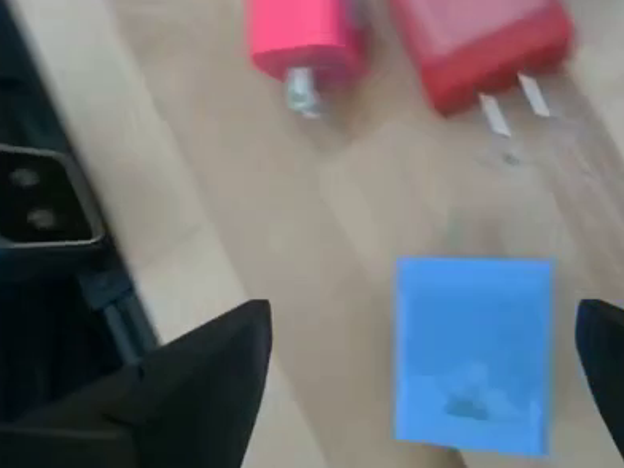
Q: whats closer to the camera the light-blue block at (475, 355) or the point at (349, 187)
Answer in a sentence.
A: The light-blue block at (475, 355) is the nearer one.
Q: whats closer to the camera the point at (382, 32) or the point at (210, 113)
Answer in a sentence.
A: The point at (382, 32) is the nearer one.
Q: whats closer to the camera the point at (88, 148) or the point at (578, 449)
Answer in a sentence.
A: The point at (578, 449) is the nearer one.
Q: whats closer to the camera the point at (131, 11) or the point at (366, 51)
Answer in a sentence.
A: The point at (366, 51) is the nearer one.
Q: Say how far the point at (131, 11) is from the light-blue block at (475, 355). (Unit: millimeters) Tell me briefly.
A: ~197 millimetres
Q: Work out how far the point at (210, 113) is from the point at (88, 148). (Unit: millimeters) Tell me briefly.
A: Just about 63 millimetres.
